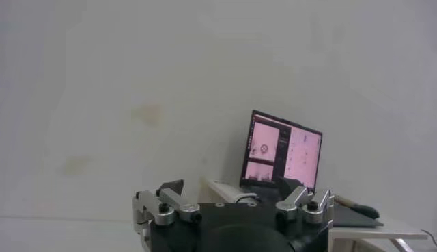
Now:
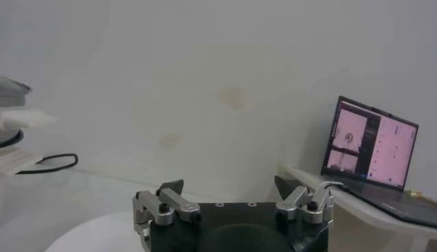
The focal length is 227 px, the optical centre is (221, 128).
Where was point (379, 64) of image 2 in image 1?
[288, 79]
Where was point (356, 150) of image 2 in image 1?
[271, 160]
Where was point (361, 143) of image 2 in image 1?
[275, 153]
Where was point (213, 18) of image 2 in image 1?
[121, 32]
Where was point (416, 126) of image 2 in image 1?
[321, 134]
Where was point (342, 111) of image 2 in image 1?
[256, 124]
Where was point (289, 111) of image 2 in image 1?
[208, 125]
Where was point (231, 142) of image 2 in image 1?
[148, 160]
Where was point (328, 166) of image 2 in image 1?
[246, 177]
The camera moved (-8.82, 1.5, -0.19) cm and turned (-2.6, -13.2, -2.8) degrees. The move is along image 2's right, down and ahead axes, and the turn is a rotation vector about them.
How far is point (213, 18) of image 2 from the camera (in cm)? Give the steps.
Match in image 1: (121, 32)
Lens distortion: small
Without the rotation = (121, 32) rotated by (2.6, 13.2, 2.8) degrees = (182, 23)
Disparity in x = 182 − 213 = -31 px
Pixels from centre = 182 − 221 = -39 px
Depth = (focal length × move right − pixels from centre × move ahead) ÷ disparity = (227 × (-8.82) − (-39) × (-0.19)) ÷ (-31) = (-2002.14 − 7.41) ÷ (-31) = -2009.55 ÷ (-31) = 64.8 cm
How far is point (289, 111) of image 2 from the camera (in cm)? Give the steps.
Match in image 1: (208, 125)
Lens distortion: small
Without the rotation = (208, 125) rotated by (2.6, 13.2, 2.8) degrees = (261, 115)
Disparity in x = 261 − 289 = -28 px
Pixels from centre = 261 − 221 = 40 px
Depth = (focal length × move right − pixels from centre × move ahead) ÷ disparity = (227 × (-8.82) − 40 × (-0.19)) ÷ (-28) = (-2002.14 − (-7.6)) ÷ (-28) = -1994.54 ÷ (-28) = 71.2 cm
